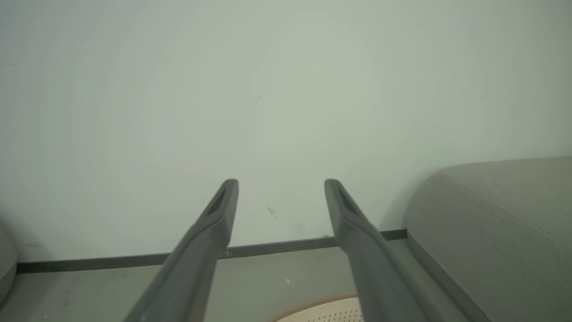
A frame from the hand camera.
How long would a straight line from pixel (146, 171) to pixel (62, 228) be? Use metres. A rough figure will do. 0.33m
I want to know how far pixel (359, 136) is from the camera. Use metres. A rough figure will do. 0.63m
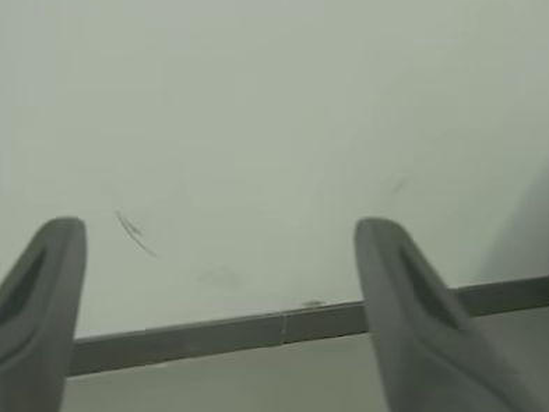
How long would a straight line from pixel (171, 338) to pixel (513, 232) be? Use metres. A rough figure will do. 0.38m
I want to know how far pixel (412, 143) is from the camera. Use metres. A rough figure will do. 0.65m
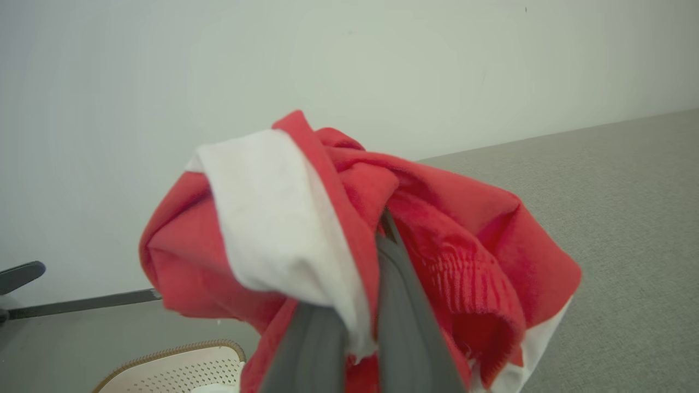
How long would a straight line from pixel (376, 67) to pixel (440, 128) be? Use metres. A rough figure will do. 0.19m
I want to know how far pixel (440, 128) is from the camera. Use metres. A rough figure will do. 0.58m
